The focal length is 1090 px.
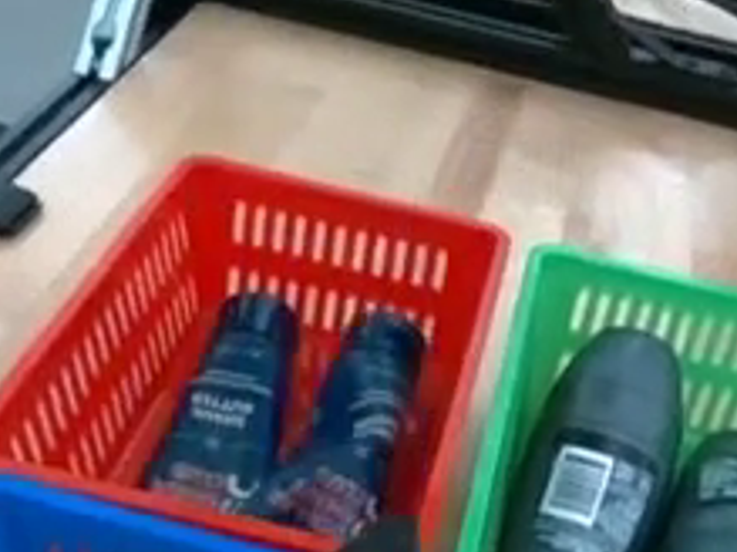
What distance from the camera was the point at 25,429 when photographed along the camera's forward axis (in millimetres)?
289

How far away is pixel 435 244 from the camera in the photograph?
0.372 meters

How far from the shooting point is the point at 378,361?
34.2cm

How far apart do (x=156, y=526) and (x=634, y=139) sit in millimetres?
378

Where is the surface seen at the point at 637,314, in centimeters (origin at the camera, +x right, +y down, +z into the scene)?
(9.0, 1.3, 35.8)

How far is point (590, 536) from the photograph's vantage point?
0.293m

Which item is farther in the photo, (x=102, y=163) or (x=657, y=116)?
(x=657, y=116)

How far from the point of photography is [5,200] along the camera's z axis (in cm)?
43.1

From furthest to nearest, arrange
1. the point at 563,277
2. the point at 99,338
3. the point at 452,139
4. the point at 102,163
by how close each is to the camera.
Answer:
the point at 452,139
the point at 102,163
the point at 563,277
the point at 99,338

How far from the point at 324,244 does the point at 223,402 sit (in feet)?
0.255

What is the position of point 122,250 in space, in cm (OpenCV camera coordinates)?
(-7.3, -0.7, 33.7)

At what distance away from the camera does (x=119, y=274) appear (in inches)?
13.22

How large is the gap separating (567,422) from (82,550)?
14.2cm

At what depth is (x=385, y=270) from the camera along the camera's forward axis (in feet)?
1.242

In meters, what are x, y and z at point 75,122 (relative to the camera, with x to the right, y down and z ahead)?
(-0.126, -0.066, 0.498)

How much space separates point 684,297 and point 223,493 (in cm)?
16.1

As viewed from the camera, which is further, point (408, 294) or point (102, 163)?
point (102, 163)

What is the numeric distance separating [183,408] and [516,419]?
0.099 metres

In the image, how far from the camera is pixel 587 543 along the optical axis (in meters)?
0.291

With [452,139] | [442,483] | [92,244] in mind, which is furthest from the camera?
[452,139]

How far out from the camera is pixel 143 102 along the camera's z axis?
1.701ft

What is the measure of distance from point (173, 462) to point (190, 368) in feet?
0.219
